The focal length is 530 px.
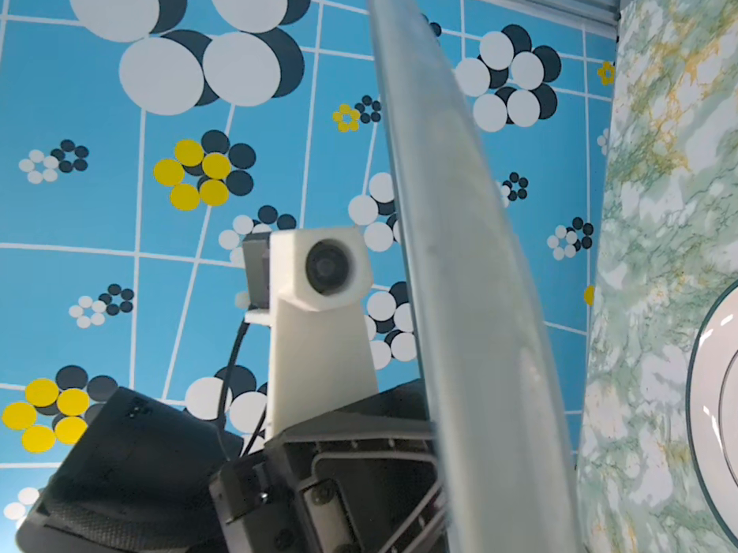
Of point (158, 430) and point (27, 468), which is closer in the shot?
point (158, 430)

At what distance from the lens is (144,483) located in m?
0.268

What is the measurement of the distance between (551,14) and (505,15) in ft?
0.202

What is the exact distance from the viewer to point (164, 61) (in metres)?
0.674

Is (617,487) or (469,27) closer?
(617,487)

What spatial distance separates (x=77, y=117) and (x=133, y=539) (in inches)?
20.57

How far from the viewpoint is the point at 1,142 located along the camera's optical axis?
680 mm

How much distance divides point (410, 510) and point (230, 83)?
22.79 inches

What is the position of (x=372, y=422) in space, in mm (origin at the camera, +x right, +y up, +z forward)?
(3, -45, 183)

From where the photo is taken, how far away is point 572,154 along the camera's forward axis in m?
0.663

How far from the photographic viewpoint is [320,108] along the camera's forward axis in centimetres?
67.3

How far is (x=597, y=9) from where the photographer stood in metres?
0.640

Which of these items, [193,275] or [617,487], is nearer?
[617,487]

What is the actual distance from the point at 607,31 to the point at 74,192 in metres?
0.642

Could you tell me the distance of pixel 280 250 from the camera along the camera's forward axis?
0.734ft

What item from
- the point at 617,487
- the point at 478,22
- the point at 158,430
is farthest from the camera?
the point at 478,22

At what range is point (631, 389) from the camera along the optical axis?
0.477 m

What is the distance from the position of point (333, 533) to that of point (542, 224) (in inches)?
21.82

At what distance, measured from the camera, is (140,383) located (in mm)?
695

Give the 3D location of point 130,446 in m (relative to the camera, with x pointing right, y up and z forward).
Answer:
(-0.095, -0.069, 0.272)

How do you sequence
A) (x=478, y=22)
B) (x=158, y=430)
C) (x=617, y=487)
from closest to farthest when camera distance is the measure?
(x=158, y=430)
(x=617, y=487)
(x=478, y=22)

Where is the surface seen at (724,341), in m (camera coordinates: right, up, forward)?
(0.261, -0.045, 0.335)

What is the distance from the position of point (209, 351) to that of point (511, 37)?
1.662ft
